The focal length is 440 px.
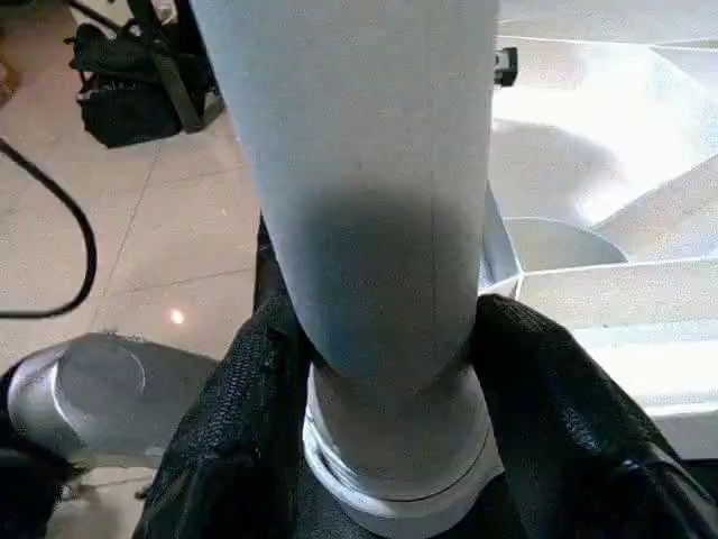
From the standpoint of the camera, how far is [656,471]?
0.057 meters

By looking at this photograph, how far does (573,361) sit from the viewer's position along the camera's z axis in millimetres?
76

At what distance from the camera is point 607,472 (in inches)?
2.36

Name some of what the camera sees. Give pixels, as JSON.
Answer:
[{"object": "dark bag", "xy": [134, 90]}]

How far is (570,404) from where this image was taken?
6.9cm

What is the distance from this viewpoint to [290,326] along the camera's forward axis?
88 mm

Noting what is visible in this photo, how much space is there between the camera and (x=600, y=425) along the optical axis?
2.54 inches
